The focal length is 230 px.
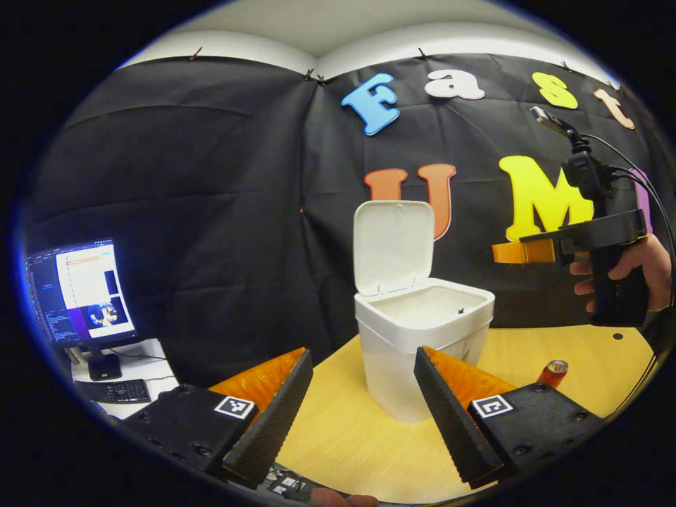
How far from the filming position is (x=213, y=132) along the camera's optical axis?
598 mm

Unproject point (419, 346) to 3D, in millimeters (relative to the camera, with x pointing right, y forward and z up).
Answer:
(104, 258, -139)

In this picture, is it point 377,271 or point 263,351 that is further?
point 263,351

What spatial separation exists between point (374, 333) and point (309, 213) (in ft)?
2.110

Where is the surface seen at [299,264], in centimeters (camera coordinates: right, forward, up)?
(-15.7, 90.3, -4.9)

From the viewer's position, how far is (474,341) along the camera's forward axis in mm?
293

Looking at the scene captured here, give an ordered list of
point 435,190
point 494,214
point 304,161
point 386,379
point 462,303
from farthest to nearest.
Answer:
point 304,161 → point 435,190 → point 494,214 → point 462,303 → point 386,379

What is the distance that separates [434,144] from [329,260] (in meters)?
0.623

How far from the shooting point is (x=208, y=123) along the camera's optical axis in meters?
0.569

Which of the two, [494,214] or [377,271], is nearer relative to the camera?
[377,271]

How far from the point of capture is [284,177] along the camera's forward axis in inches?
32.41

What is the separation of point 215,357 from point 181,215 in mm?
599

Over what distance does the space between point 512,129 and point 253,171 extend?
90.8cm

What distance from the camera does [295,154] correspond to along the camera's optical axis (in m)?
0.840

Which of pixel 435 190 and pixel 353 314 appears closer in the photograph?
pixel 435 190

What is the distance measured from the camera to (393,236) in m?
0.423

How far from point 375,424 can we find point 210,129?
106.5cm

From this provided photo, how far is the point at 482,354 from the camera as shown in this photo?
1.524 feet

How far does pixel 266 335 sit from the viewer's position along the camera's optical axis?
832 millimetres

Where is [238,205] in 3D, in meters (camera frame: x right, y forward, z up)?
(-0.358, 0.731, 0.190)

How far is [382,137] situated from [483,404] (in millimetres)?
866

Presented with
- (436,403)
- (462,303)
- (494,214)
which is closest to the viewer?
(436,403)

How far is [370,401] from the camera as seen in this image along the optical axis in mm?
408
